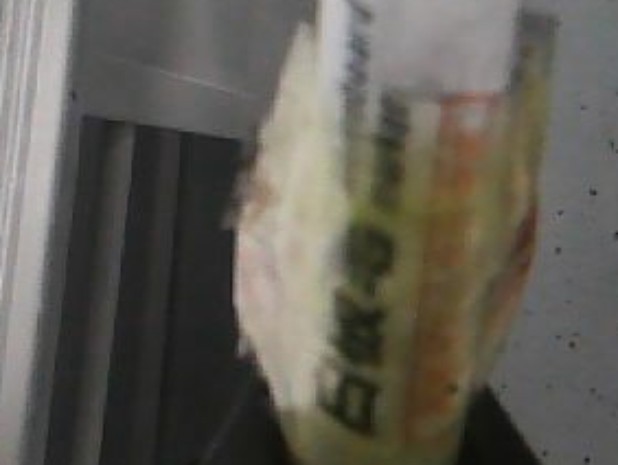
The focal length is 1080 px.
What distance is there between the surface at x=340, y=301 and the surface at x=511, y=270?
Roughly 19 mm.
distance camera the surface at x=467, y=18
I'd estimate 71 mm.
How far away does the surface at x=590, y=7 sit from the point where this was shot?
Roughly 982 mm from the viewpoint.
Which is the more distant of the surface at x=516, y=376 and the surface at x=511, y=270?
The farther one is the surface at x=516, y=376.
